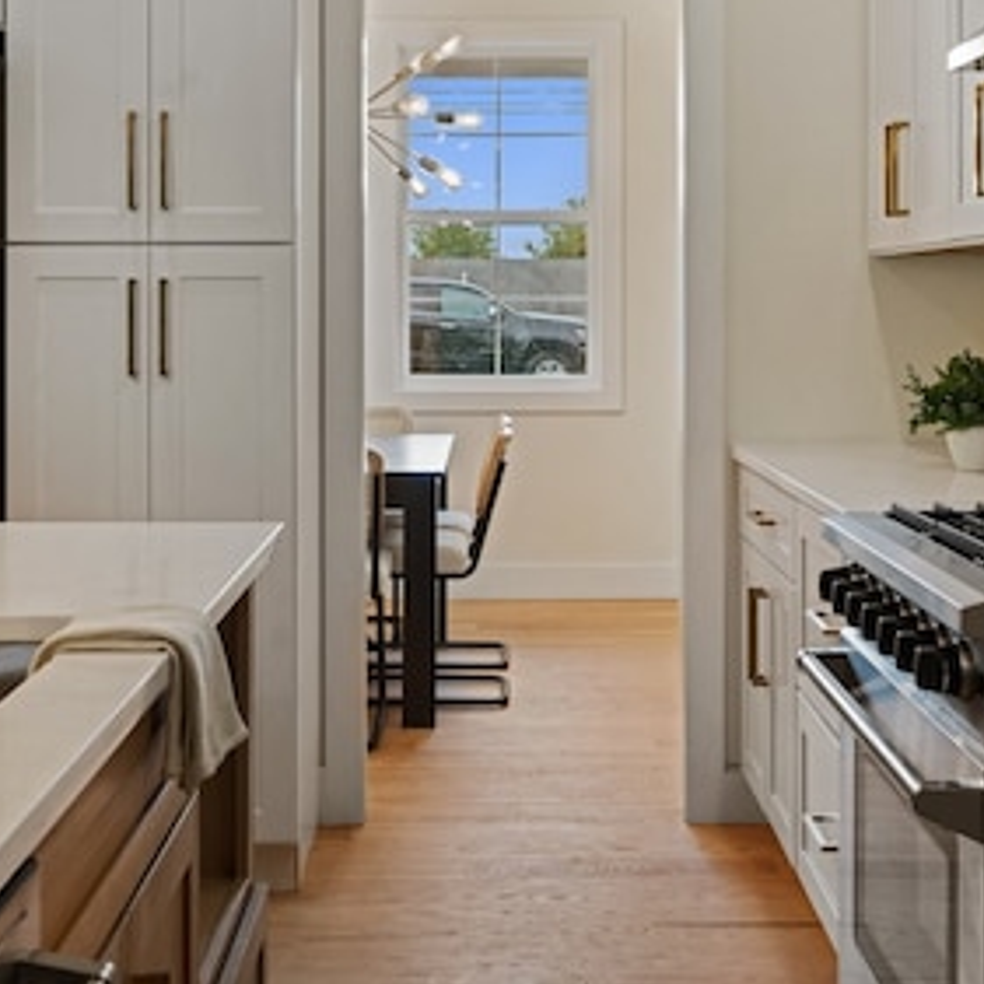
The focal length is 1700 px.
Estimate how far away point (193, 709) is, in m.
1.766
